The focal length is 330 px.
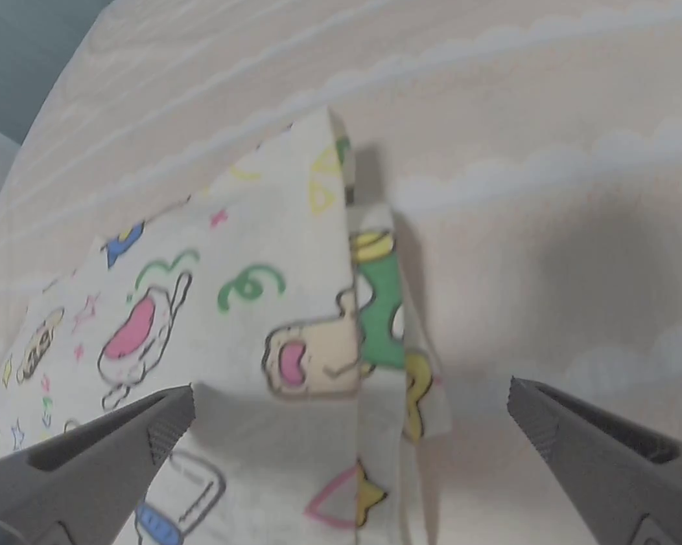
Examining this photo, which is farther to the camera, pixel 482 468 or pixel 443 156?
pixel 443 156

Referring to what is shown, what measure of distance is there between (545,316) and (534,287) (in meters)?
0.011

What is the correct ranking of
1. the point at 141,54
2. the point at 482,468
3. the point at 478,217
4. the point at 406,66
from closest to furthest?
the point at 482,468 < the point at 478,217 < the point at 406,66 < the point at 141,54

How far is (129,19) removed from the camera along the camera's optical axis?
507 millimetres

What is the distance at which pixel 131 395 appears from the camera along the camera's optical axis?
0.332 ft

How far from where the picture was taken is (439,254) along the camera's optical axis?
0.123m

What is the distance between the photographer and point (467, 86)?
0.135 meters

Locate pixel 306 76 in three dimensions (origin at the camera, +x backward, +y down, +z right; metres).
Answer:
(-0.184, -0.120, -0.022)

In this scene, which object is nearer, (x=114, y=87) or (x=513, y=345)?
(x=513, y=345)

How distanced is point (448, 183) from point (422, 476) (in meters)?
0.108

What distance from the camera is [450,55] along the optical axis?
144mm

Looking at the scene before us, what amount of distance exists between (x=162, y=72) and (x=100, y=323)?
11.81 inches

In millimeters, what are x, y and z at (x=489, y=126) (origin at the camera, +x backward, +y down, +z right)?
(-126, -61, 64)

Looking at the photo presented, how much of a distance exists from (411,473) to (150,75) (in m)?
0.421

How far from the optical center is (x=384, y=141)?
146 mm

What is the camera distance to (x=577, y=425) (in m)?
0.062

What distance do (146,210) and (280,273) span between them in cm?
17.0

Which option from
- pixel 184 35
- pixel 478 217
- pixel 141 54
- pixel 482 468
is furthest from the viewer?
pixel 141 54

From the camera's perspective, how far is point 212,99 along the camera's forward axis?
0.222 metres

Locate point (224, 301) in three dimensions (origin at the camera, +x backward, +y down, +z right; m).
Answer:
(-0.100, 0.009, -0.035)

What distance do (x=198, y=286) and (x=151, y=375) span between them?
0.034 meters

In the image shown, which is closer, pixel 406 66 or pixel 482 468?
pixel 482 468

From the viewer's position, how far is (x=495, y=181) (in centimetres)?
12.0
